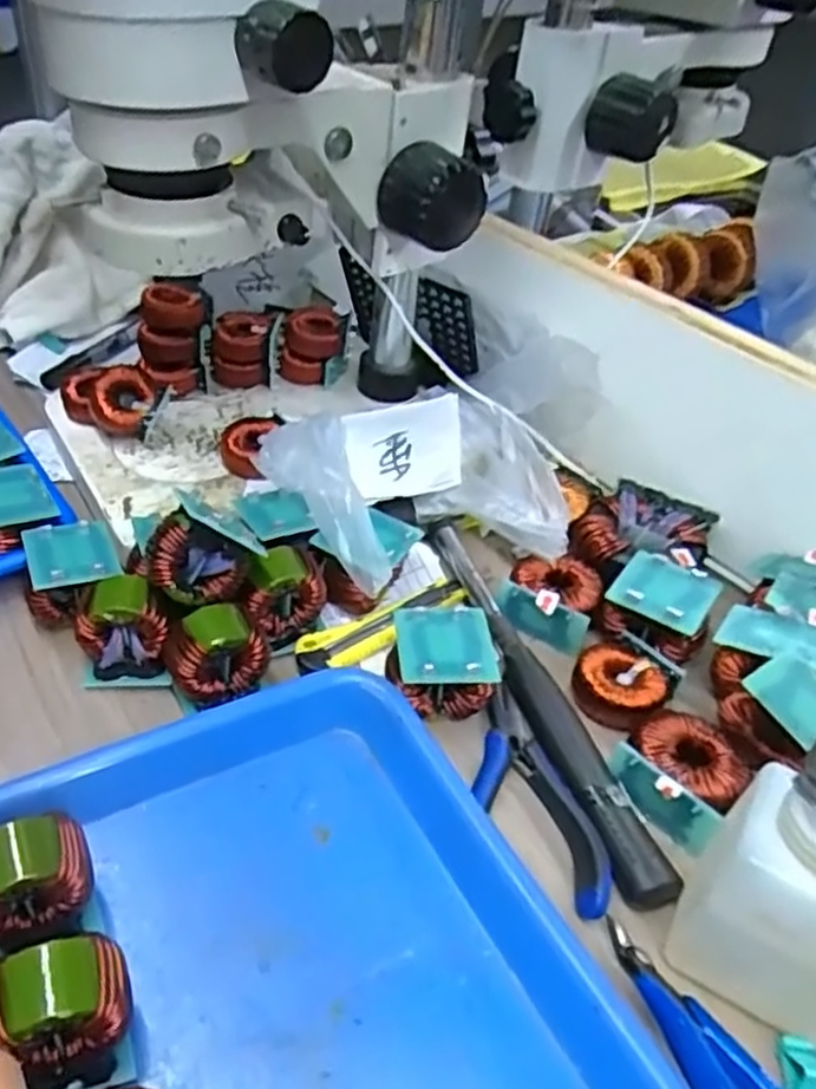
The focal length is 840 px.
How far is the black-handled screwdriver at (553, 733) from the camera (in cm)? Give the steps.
Edge pixels: (429, 528), (666, 905)
Real size across the view: about 22.6 cm
Size in pixels = sqrt((666 - 429)^2 + (905 - 528)^2) = 445 px
Depth = focal length * real size / size in pixels = 840 * 22.6 / 445 = 42.7 cm
